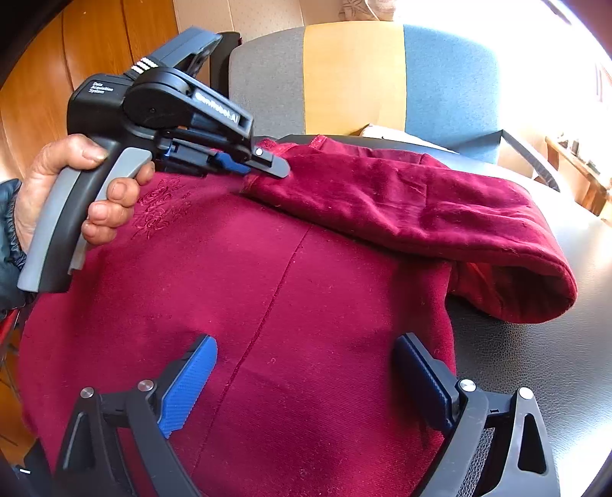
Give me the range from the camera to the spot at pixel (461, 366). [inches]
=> It's 4.3 inches away.
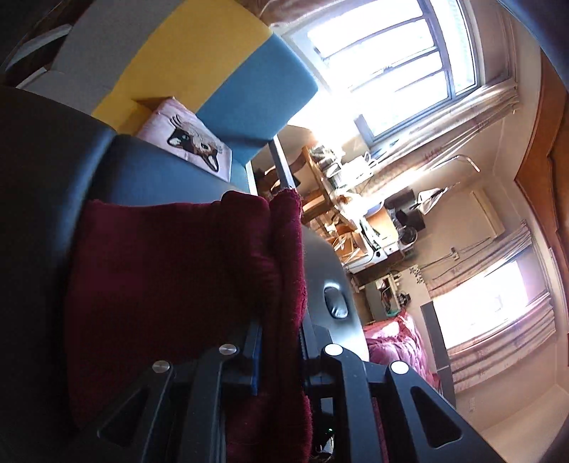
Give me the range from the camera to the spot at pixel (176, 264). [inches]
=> It's 5.3 inches away.
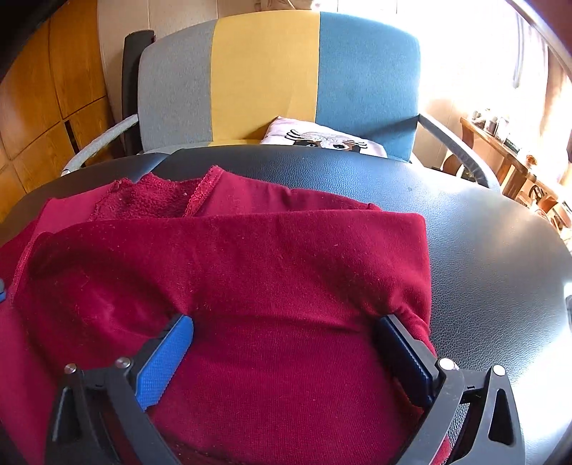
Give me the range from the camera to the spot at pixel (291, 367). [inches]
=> It's 3.9 inches away.
